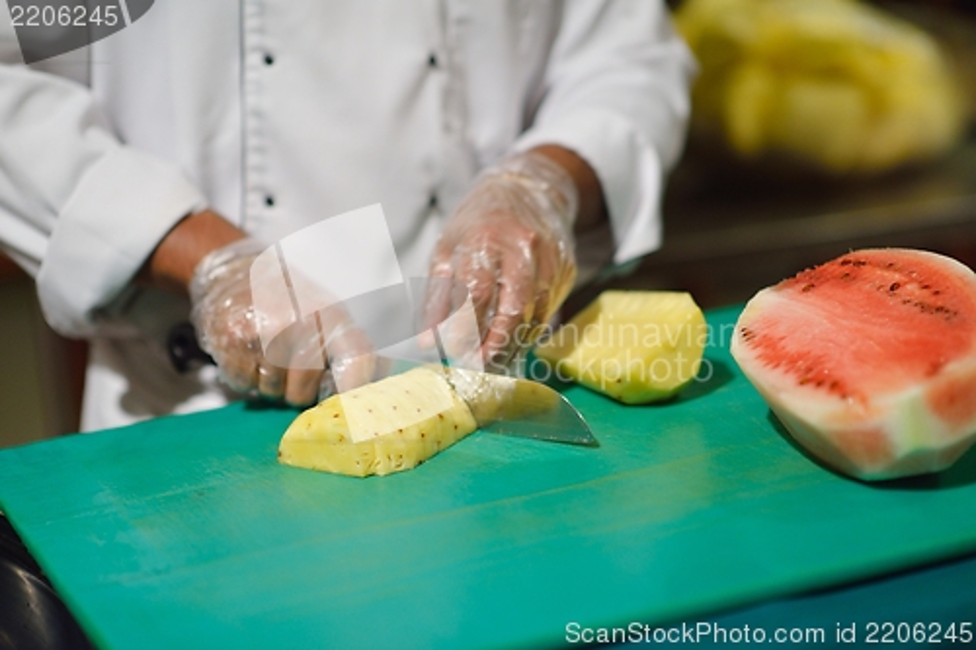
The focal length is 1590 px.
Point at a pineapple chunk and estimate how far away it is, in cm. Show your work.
Pixel: (379, 426)
Opposite edges: (278, 451), (465, 405)
Apparent size = √((465 − 278)² + (451 − 405)²) = 193 px
Actual size ≈ 13.4 cm
Depth = focal length × actual size / apparent size = 1590 × 13.4 / 193 = 110.4 cm
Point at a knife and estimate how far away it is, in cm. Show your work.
Pixel: (473, 387)
Opposite edges: (168, 340), (590, 430)
Apparent size = √((590 − 168)² + (430 − 340)²) = 431 px
Actual size ≈ 31.1 cm
Depth = focal length × actual size / apparent size = 1590 × 31.1 / 431 = 114.7 cm
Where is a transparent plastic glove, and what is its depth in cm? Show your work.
Pixel: (510, 254)
Opposite edges: (487, 367), (535, 155)
Apparent size = √((535 − 487)² + (367 − 155)²) = 217 px
Actual size ≈ 17.0 cm
Depth = focal length × actual size / apparent size = 1590 × 17.0 / 217 = 124.6 cm
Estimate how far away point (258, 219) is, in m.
1.338
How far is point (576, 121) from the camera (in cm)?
141.5
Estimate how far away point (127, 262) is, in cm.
124.8
